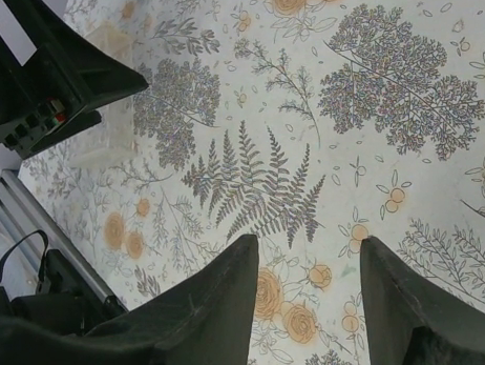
the floral table cover near column 459, row 94 left-right relation to gripper ... right
forward reach from the jaw tips to the floral table cover near column 459, row 94 ... 137 millimeters
